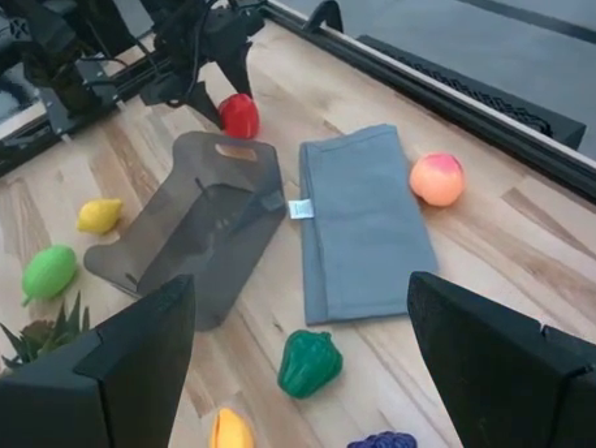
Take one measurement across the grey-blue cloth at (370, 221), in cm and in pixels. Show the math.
Actual size ≈ 12.0 cm
Edge pixels: (301, 230), (420, 216)
Size in the image = √((420 - 301)² + (230 - 216)²) = 120 px
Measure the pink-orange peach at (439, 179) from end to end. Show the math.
Actual size ≈ 4.9 cm
Edge pixels: (410, 179), (463, 179)
Size in the image = 463 - 410 = 53 px
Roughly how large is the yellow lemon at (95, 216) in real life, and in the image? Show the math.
Actual size ≈ 4.8 cm
Edge pixels: (78, 216), (119, 216)
Size in the image = 119 - 78 = 41 px
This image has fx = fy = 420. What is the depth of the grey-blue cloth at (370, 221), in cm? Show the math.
Depth = focal length × actual size / size in the image = 420 × 12.0 / 120 = 42.0 cm
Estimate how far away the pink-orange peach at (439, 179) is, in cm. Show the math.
Depth = focal length × actual size / size in the image = 420 × 4.9 / 53 = 38.8 cm
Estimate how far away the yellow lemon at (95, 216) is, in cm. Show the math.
Depth = focal length × actual size / size in the image = 420 × 4.8 / 41 = 49.2 cm
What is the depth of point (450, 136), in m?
0.481
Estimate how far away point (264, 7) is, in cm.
76.8
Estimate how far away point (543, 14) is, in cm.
189.4
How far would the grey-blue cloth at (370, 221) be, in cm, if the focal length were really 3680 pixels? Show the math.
Depth = focal length × actual size / size in the image = 3680 × 12.0 / 120 = 368.0 cm
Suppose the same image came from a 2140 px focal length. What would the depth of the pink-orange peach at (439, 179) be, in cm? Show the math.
Depth = focal length × actual size / size in the image = 2140 × 4.9 / 53 = 197.8 cm
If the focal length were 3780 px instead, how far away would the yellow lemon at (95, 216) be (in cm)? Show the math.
Depth = focal length × actual size / size in the image = 3780 × 4.8 / 41 = 442.5 cm
